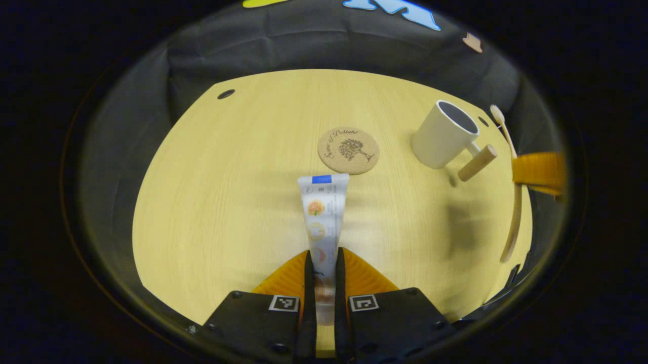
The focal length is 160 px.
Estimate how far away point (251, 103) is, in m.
0.33
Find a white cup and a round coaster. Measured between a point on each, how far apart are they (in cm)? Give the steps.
White cup: pixel (446, 134), depth ≈ 16.8 cm
Round coaster: pixel (347, 147), depth ≈ 25.9 cm
Gap across the image ≈ 13.2 cm
Depth gap = 25.9 - 16.8 = 9.1 cm
Total distance = √(gap across the image² + depth gap²) = √(13.2² + 9.1²) = 16.0 cm
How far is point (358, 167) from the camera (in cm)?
24.1
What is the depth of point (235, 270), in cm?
16.5
